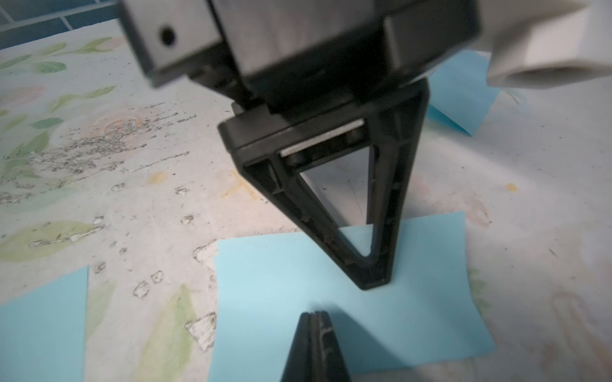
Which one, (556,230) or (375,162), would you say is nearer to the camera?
(375,162)

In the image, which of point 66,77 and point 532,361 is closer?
point 532,361

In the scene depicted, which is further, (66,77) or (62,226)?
(66,77)

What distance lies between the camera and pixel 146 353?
0.319ft

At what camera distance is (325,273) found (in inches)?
4.41

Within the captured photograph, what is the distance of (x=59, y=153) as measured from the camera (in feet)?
0.572

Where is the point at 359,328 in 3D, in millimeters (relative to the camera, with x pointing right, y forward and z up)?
(23, 99, -56)

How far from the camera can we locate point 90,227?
0.443 feet

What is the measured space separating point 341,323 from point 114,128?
9.30 inches

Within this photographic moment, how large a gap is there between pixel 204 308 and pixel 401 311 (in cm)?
9.5

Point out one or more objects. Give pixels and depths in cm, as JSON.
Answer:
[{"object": "light blue square paper sheet", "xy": [281, 291], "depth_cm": 10.9}]

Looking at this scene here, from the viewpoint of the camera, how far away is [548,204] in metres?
0.134

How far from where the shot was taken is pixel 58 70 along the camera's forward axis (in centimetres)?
25.8

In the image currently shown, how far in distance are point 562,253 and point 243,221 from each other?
0.591 feet

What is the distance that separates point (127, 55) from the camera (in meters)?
0.277

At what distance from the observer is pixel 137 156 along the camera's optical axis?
17.0 cm

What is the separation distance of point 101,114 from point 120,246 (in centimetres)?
15.3

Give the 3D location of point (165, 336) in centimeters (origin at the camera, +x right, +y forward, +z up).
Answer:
(-6.7, 10.0, -6.1)
